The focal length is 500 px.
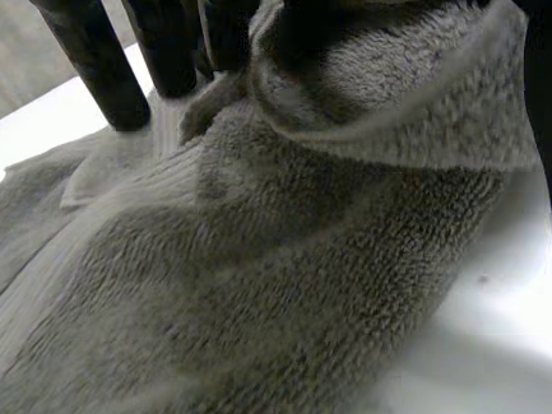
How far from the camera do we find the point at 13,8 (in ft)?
2.171

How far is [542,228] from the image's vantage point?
0.169 meters

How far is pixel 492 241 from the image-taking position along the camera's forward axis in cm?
16.7

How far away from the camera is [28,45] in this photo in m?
0.682

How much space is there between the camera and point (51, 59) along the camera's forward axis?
2.299 feet

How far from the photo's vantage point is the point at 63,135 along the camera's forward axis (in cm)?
48.7

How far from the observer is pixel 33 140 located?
1.692 ft

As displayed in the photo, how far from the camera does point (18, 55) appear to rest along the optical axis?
2.224 feet
